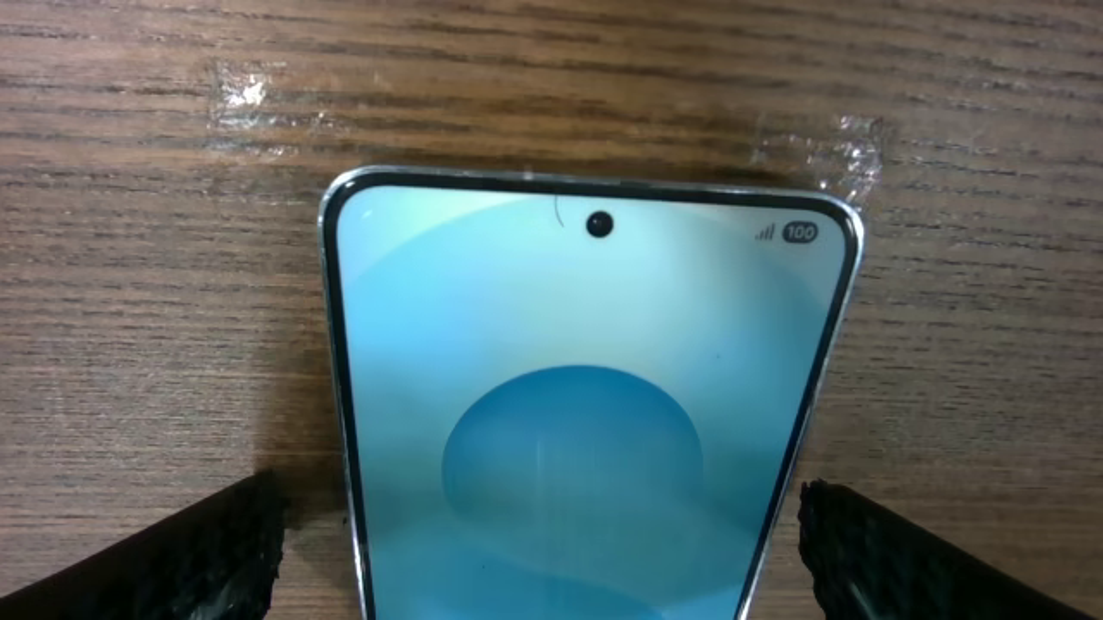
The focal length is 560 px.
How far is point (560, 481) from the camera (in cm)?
9.0
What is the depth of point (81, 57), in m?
0.066
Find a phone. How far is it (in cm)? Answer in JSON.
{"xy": [583, 321], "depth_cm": 7.8}
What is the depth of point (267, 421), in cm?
8.8
